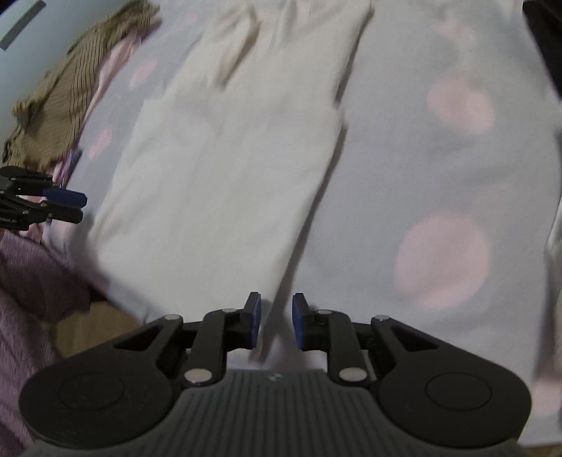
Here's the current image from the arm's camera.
[request] Tell me how far into the scene pixel (423, 73) sits, measured from the camera. Measure in cm. Reply in plain English.
[reply] Along the camera's viewing axis, pixel (423, 73) is 20.4 cm out.
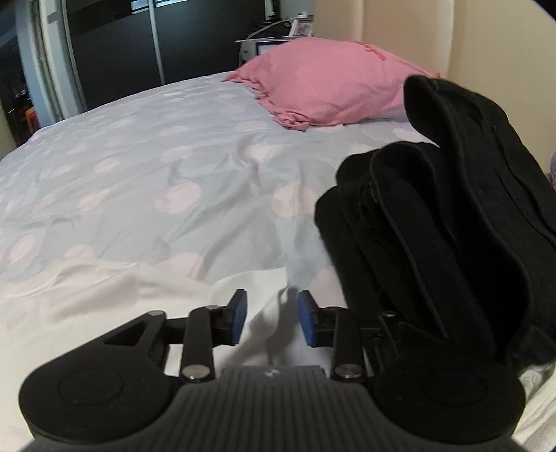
[request] Tell me how far into the scene pixel (333, 143) sits, measured from the camera. Measure in cm. Reply in plain English.
[reply] Along the camera's viewing axis, pixel (333, 143) is 46.6 cm out.
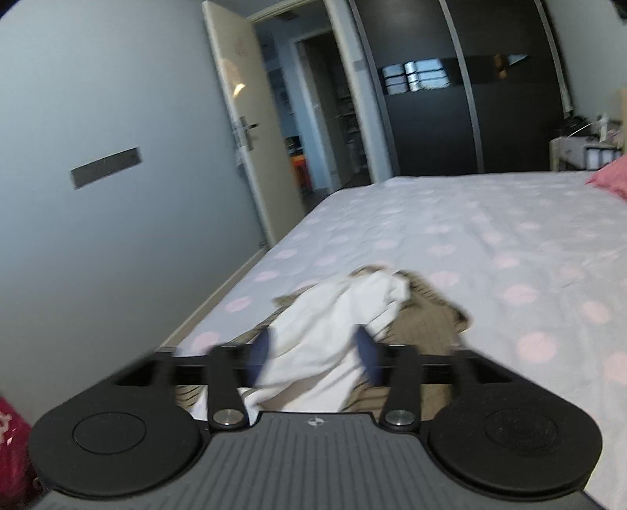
[request] Tell me how far into the scene pixel (279, 57) sits, measured from the camera. Measure in cm. Reply in plain English.
[reply] Along the camera's viewing axis, pixel (279, 57) is 312.3 cm out.
